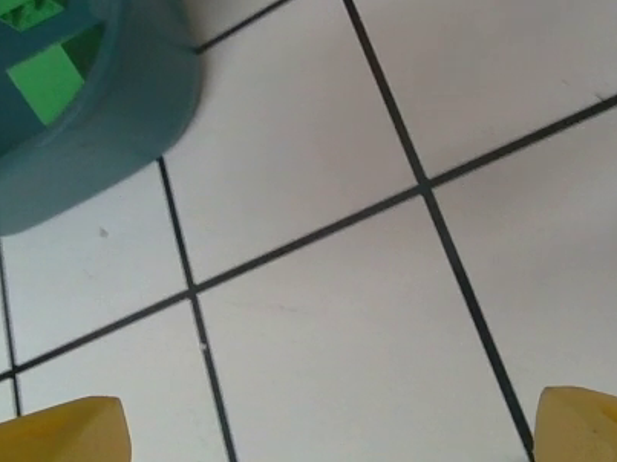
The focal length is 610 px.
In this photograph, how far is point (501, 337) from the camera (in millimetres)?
189

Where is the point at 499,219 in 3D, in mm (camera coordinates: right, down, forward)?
(62, -4, 195)

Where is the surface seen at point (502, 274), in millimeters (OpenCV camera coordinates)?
(62, 14, 192)

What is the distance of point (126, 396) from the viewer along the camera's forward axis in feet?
0.80

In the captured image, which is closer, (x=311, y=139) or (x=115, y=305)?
(x=311, y=139)

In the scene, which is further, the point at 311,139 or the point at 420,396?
the point at 311,139

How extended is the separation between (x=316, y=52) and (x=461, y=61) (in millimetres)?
58

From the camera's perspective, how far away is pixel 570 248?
185mm

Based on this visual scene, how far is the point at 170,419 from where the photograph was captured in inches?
9.20

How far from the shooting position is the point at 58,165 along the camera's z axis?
0.710ft

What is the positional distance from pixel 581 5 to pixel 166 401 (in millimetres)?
206

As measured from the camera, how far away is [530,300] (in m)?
0.19

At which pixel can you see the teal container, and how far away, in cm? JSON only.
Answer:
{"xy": [55, 150], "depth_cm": 20.3}

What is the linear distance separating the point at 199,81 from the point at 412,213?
0.11 m

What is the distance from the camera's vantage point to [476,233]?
19.8 cm

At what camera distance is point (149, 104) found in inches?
8.69

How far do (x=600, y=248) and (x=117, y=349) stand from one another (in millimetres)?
186

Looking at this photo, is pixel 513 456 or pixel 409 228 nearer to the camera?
pixel 513 456
